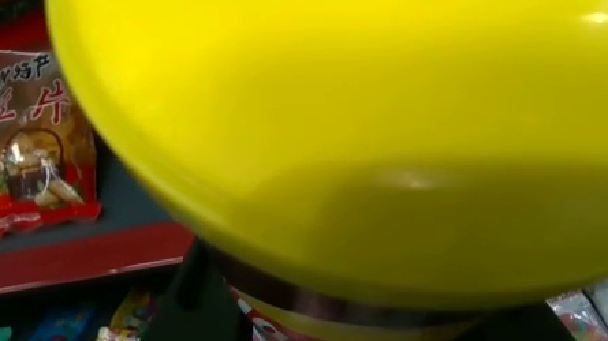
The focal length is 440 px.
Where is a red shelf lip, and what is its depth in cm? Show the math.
Pixel: (144, 247)
Edges: (25, 249), (32, 288)
Size in the image = sqrt((32 - 25)^2 + (288 - 249)^2) = 40 px
True size: about 3.9 cm
Distance = focal length * true size / size in the image = 440 * 3.9 / 40 = 42.9 cm
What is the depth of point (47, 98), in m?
0.462
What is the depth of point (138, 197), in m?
0.439
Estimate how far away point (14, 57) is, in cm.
48.9
